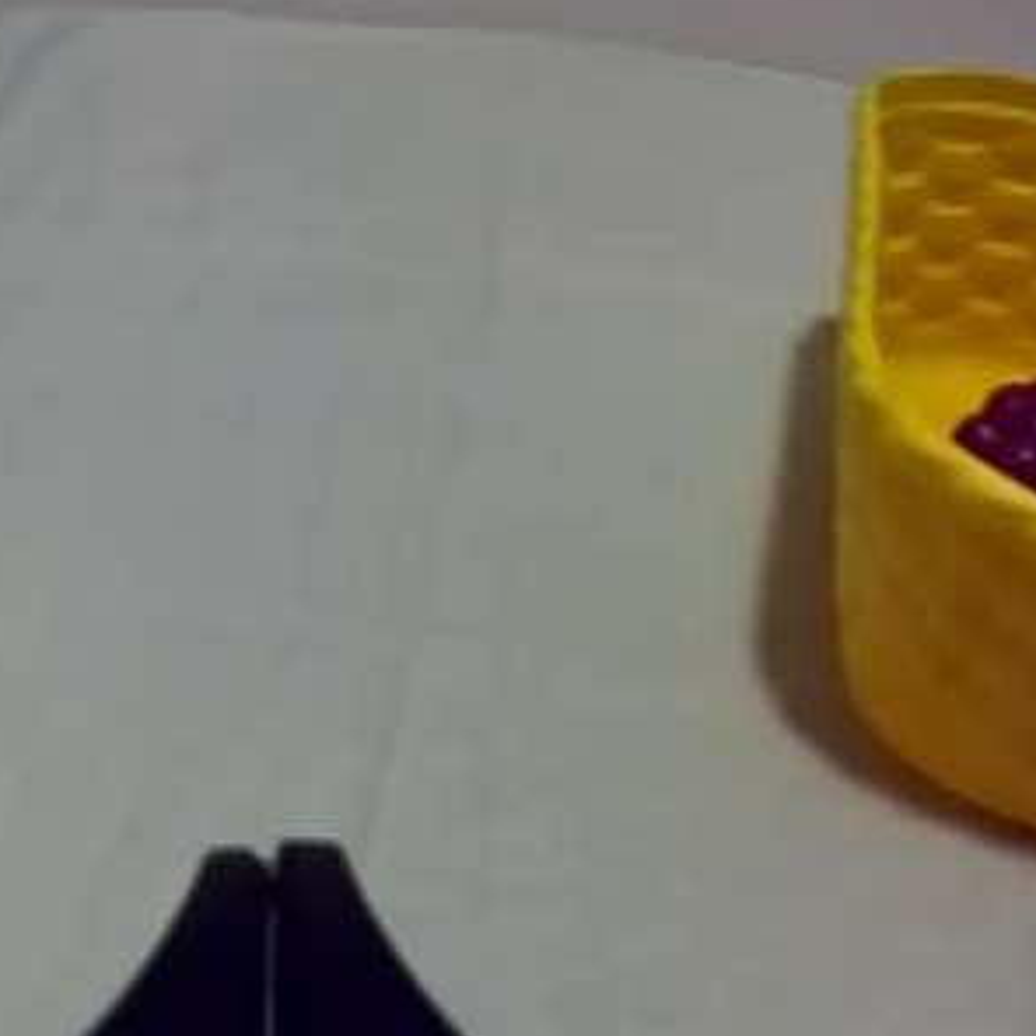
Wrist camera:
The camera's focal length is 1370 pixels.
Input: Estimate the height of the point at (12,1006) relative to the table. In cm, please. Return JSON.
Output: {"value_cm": 0.0}
